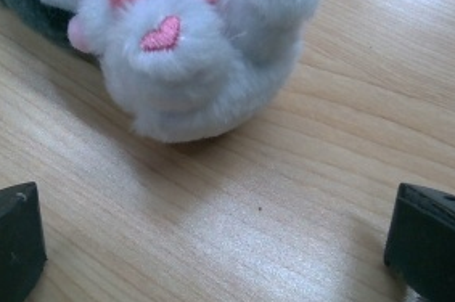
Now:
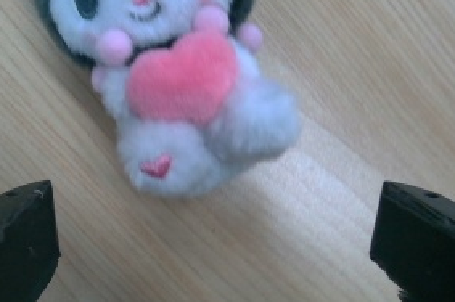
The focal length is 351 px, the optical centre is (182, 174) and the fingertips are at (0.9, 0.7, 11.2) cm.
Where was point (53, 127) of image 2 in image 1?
[32, 135]
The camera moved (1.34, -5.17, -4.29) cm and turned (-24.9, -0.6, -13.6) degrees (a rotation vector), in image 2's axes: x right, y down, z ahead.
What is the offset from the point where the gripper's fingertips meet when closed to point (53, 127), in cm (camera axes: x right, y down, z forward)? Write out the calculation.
Match in image 1: (32, 135)
Lens distortion: small
Without the rotation = (32, 135) rotated by (24.9, 0.6, 13.6) degrees = (45, -81)
Parallax in y = -81 - 127 = -208 px
Pixels from centre = -81 - 174 = -255 px
Depth = (focal length * move down - pixels from centre * move ahead) / parallax = (351 * (-5.17) - (-255) * (-4.29)) / (-208) = (-1814.67 - 1093.95) / (-208) = -2908.62 / (-208) = 14.0 cm
Right of the camera = (x - centre x) * depth / focal length = (53 - 182) * 14.0 / 351 = -5.1 cm
Down from the camera = (y - centre y) * depth / focal length = (127 - 174) * 14.0 / 351 = -1.9 cm
From the fingertips = (right, down, depth) - fingertips = (-5.1, -1.9, 14.0) - (0.9, 0.7, 11.2) = (-6.0, -2.6, 2.8) cm
Between the fingers? no
